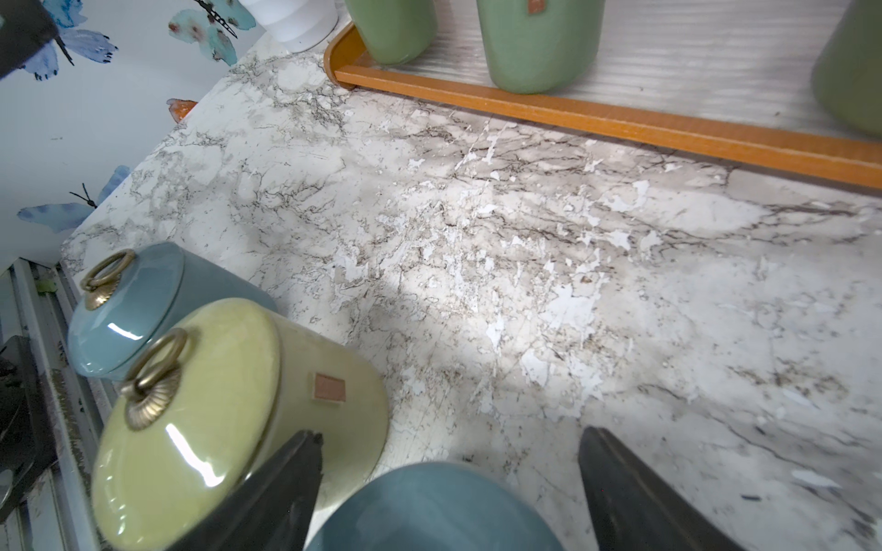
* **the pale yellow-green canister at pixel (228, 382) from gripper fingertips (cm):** 7.4
